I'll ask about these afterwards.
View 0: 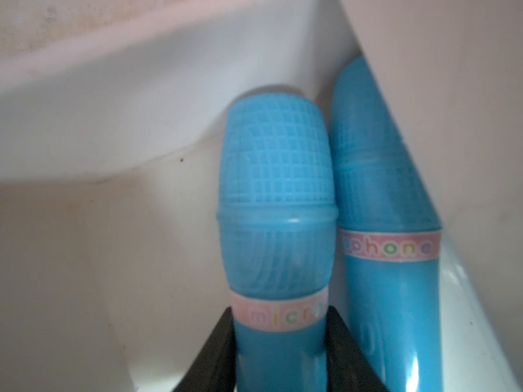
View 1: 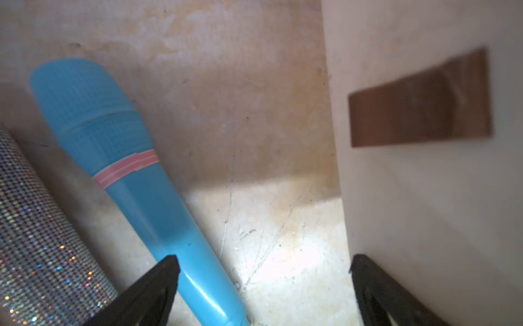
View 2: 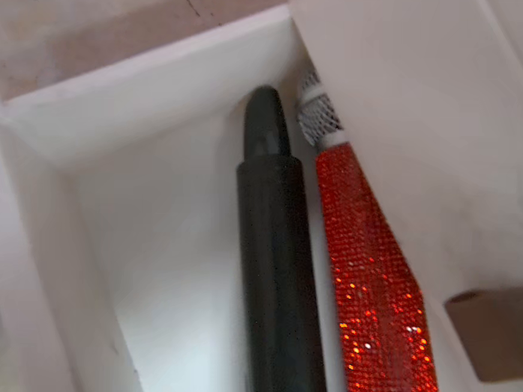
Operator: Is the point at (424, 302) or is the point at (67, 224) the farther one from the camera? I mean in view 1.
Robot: The point at (67, 224)
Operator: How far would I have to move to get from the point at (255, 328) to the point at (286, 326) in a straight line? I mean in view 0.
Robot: 0.010 metres
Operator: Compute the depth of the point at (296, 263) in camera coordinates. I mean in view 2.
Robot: 0.174 metres
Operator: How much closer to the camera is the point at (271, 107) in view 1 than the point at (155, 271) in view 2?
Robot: 0.031 metres
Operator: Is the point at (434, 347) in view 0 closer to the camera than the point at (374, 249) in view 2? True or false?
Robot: True
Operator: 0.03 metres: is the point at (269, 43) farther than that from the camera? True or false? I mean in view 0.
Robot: True
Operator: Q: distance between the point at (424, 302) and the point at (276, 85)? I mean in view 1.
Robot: 0.162 metres
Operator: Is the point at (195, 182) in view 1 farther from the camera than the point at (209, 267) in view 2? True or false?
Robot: False
